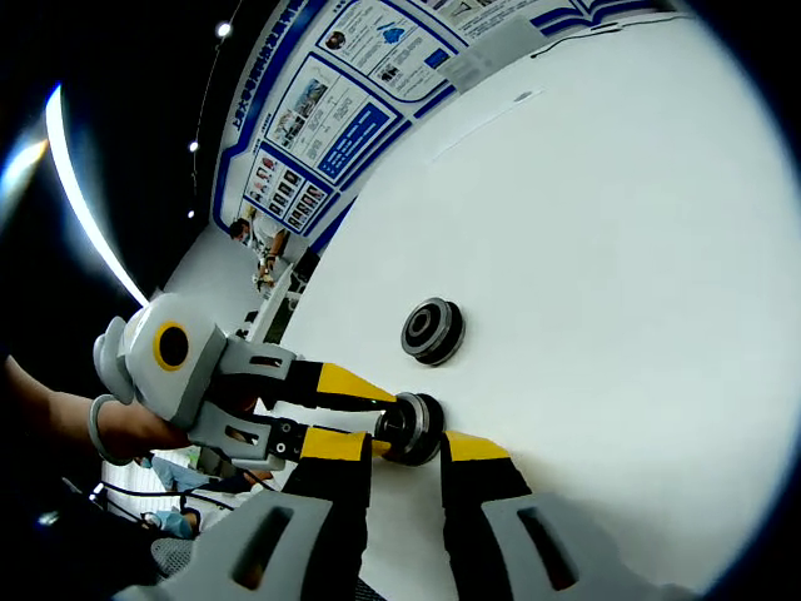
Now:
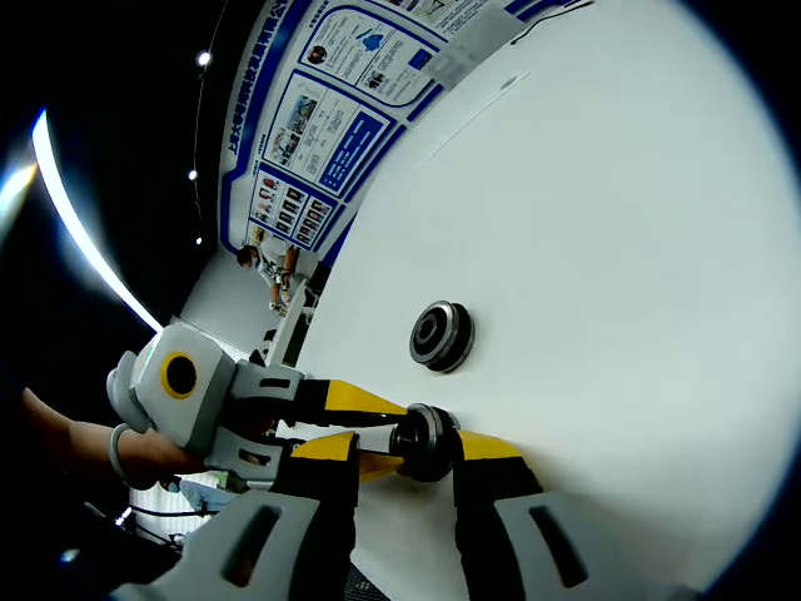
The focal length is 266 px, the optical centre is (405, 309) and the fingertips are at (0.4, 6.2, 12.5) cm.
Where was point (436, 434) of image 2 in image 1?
[423, 422]
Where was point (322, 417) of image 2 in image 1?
[312, 399]
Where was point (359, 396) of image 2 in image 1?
[351, 381]
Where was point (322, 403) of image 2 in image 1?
[314, 385]
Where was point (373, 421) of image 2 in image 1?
[362, 406]
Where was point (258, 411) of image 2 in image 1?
[246, 388]
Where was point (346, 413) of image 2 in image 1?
[336, 397]
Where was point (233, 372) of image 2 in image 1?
[223, 347]
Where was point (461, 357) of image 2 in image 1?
[450, 352]
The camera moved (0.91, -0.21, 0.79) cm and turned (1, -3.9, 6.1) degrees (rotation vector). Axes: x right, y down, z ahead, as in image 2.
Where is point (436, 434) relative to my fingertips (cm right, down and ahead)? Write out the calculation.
In image 1: (423, 422)
Lens distortion: too large to triangulate
Depth by eye ≈ 11.6 cm
Right of the camera ≈ 1.5 cm
Down from the camera ≈ 5.9 cm
Offset = (right, down, depth) - fingertips = (1.5, 5.9, 11.6) - (0.4, 6.2, 12.5) = (1.1, -0.3, -0.9) cm
Between the fingers? yes
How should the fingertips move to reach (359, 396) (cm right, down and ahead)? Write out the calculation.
In image 1: (351, 381)
Lens distortion: small
With the camera's turn undone = (351, 381) rotated by (-1, 3.9, -6.1) degrees = (377, 390)
Disparity in x = 377 - 359 = 18 px
Pixels from centre = 377 - 405 = -28 px
Depth = (focal length * move right - pixels from centre * move ahead) / disparity = (266 * 0.91 - (-28) * 0.79) / 18 = (242.06 - (-22.12)) / 18 = 264.18 / 18 = 14.7 cm
Right of the camera ≈ -2.6 cm
Down from the camera ≈ 5.0 cm
Offset = (right, down, depth) - fingertips = (-2.6, 5.0, 14.7) - (0.4, 6.2, 12.5) = (-3.0, -1.2, 2.2) cm
Between the fingers? no
